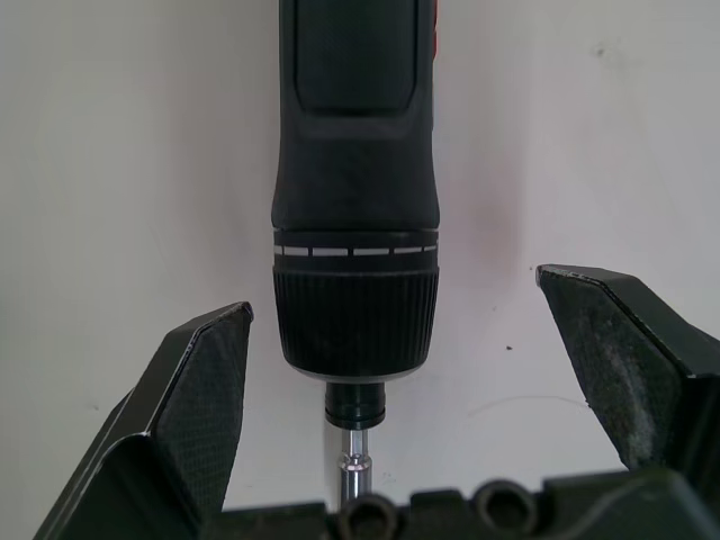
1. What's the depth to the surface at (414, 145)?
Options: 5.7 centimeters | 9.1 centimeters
9.1 centimeters
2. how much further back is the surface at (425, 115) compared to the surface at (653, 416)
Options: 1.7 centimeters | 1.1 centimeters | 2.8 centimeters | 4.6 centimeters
2.8 centimeters
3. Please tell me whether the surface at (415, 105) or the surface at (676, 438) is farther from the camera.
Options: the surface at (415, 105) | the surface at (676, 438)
the surface at (415, 105)
